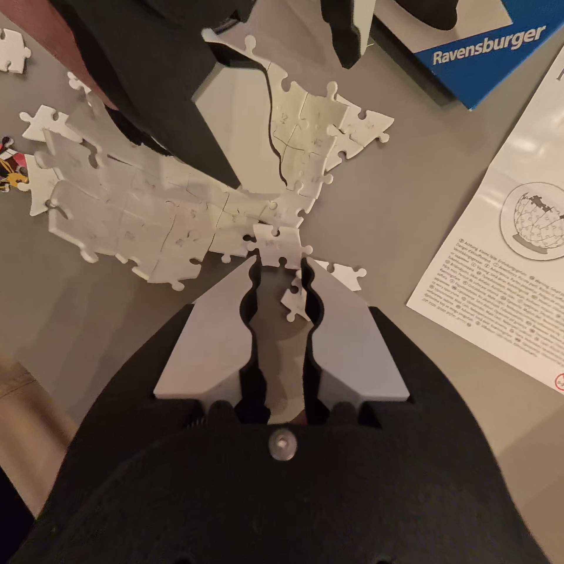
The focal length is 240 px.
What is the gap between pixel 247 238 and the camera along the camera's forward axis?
0.158m

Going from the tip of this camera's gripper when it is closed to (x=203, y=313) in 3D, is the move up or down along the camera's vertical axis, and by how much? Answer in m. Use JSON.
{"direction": "down", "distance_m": 0.027}

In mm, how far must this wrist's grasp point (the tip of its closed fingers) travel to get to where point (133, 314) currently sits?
111

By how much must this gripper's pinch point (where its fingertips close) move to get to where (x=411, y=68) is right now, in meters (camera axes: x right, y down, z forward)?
(0.084, -0.124, 0.000)

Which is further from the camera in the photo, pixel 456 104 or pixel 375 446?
pixel 456 104

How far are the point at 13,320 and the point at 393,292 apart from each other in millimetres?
265

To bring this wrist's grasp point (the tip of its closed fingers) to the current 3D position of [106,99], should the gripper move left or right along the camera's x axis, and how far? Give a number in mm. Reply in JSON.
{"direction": "left", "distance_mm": 59}

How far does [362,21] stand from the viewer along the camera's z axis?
10.2cm

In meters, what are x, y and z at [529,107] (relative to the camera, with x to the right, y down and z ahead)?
(0.156, -0.110, 0.149)

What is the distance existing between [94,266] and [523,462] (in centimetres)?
31.6

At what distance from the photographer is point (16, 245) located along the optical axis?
0.166 meters

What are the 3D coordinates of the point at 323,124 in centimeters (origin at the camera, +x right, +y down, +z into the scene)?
(2.3, -8.8, 13.2)

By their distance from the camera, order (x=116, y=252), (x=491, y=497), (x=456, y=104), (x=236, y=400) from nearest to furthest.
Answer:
(x=491, y=497) < (x=236, y=400) < (x=116, y=252) < (x=456, y=104)

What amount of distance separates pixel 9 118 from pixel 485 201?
0.326 m

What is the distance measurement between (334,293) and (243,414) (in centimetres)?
11.5

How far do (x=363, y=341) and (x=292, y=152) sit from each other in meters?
0.119

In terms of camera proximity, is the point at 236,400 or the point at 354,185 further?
the point at 354,185

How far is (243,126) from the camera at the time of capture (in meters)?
0.082

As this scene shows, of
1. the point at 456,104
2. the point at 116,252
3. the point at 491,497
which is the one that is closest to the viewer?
the point at 491,497

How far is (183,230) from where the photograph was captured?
141 mm

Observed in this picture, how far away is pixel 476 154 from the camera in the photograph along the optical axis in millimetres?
153

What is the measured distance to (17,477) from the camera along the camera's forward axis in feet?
0.539

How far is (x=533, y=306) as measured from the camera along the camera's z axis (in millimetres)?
151

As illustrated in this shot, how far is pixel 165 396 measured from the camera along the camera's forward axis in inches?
2.45

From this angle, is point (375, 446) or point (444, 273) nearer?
point (375, 446)

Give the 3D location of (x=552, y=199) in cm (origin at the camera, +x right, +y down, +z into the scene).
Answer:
(17.3, -5.3, 15.1)

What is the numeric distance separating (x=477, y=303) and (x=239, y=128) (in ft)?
0.567
